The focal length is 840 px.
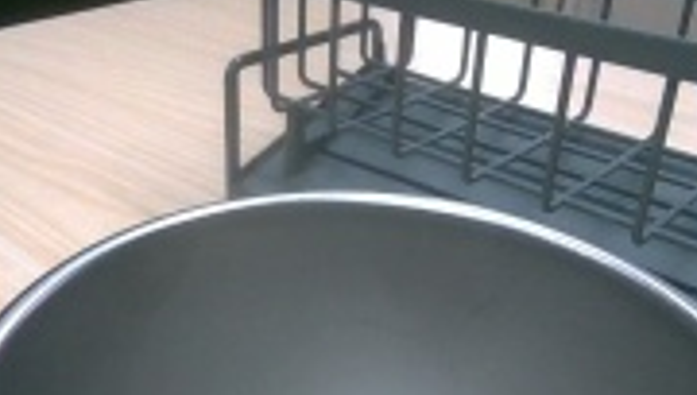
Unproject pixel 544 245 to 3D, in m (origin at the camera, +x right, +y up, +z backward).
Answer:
(0.027, -0.007, -0.121)

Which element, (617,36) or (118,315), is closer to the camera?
(118,315)

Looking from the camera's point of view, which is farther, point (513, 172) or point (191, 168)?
point (191, 168)

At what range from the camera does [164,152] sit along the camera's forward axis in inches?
15.14

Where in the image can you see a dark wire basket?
[664,121]

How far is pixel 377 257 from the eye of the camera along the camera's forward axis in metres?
0.130

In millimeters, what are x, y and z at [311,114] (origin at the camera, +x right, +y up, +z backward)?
(-14, 31, -320)

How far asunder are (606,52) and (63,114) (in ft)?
0.948

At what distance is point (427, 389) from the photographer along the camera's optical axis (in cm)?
13.4

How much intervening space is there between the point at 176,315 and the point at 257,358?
0.054 feet

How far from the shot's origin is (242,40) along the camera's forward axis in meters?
0.542

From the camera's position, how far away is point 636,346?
0.324ft

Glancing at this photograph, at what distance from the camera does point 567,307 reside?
120mm

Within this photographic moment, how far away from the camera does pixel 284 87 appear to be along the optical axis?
471mm

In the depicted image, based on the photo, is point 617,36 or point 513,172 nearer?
point 617,36

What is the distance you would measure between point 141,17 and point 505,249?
0.505 metres

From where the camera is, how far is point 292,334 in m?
0.132

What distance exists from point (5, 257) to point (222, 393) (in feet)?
0.650
